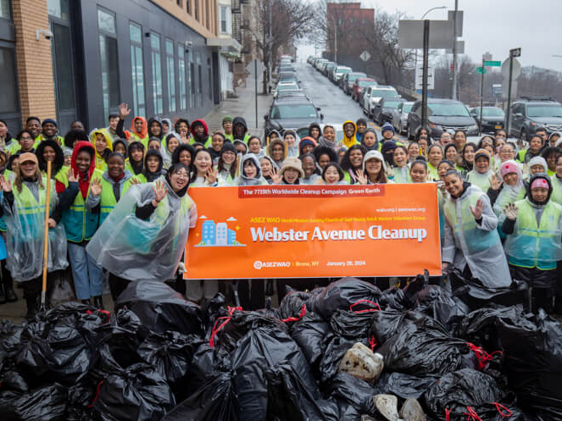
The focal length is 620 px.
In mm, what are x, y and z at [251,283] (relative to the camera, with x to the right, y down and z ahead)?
(-311, 776, 6595)

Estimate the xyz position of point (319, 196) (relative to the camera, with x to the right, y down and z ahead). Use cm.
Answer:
(39, -15, 633)

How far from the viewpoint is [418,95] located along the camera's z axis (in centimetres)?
4616

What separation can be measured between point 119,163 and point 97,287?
4.35 ft

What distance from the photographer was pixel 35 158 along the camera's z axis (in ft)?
20.9

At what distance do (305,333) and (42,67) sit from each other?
9.15 metres

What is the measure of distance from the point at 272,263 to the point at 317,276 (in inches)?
18.6

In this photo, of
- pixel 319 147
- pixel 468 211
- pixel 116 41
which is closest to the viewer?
pixel 468 211

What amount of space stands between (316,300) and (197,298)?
1700 millimetres

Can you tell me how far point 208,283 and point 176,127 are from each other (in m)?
5.57

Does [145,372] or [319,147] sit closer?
[145,372]

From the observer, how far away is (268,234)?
20.7ft

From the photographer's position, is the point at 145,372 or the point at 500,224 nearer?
the point at 145,372

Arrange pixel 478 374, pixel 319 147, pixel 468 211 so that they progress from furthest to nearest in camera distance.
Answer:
pixel 319 147 > pixel 468 211 > pixel 478 374

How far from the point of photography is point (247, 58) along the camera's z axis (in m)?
69.4

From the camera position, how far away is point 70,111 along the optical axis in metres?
13.9

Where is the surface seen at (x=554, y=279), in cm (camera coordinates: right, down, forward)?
(272, 68, 593)

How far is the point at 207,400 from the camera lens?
12.6 ft

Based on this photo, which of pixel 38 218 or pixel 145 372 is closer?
pixel 145 372

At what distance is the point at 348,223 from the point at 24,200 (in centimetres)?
323

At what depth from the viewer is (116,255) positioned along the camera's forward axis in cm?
622

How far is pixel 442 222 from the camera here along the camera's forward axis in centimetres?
641

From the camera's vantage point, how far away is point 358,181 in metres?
7.01
